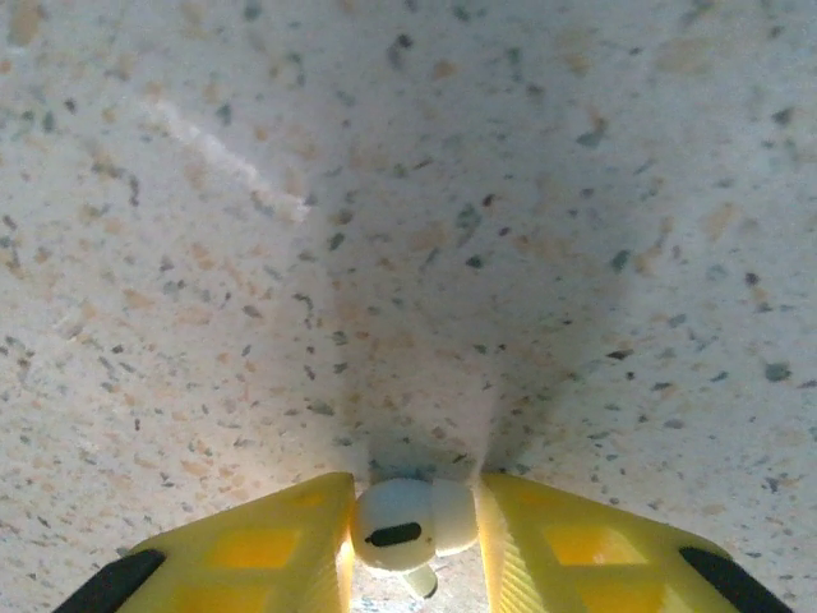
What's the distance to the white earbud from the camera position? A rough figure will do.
82 mm.
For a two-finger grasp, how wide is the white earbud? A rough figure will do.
19 mm.
